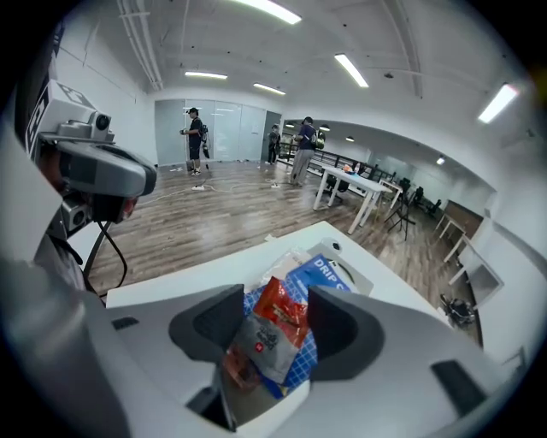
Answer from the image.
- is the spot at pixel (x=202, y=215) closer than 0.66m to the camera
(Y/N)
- N
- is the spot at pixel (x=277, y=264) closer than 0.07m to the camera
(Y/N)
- N
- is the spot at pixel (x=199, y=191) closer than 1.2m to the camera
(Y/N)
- N
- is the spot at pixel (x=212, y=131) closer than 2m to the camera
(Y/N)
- N
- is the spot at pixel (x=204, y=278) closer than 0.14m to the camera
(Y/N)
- N
